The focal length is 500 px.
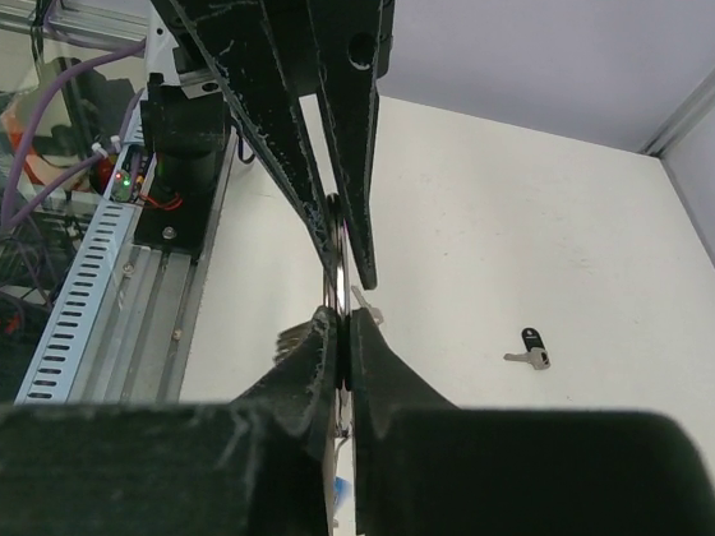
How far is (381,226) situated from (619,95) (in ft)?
1.708

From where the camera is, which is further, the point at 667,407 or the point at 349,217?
the point at 667,407

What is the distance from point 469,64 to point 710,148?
415mm

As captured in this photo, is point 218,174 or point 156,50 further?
point 218,174

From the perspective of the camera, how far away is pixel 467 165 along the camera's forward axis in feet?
2.361

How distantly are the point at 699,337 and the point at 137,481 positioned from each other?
0.764 m

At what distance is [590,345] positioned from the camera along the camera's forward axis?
0.588m

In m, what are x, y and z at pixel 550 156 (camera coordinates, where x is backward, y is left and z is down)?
(-0.784, -0.306, -0.177)

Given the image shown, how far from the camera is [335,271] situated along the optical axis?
149 millimetres

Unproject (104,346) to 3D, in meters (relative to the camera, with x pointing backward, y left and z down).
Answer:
(-0.446, 0.230, 0.071)

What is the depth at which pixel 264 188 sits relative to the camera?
0.598m

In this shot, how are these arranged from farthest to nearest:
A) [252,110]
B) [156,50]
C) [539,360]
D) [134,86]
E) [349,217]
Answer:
[134,86], [539,360], [156,50], [349,217], [252,110]

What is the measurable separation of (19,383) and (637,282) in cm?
71.4

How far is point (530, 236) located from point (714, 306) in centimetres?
27.4

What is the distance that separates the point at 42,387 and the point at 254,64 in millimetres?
407

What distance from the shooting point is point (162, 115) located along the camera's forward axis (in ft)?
1.471

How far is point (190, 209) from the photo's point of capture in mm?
544

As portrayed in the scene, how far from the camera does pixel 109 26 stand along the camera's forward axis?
0.691 metres

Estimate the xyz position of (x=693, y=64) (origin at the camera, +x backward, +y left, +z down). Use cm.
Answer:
(-77.8, -53.1, -32.1)

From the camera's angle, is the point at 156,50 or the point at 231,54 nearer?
the point at 231,54

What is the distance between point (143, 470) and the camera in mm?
32

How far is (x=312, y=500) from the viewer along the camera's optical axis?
5.7 centimetres

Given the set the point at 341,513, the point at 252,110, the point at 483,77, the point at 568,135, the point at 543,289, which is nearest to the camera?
the point at 341,513
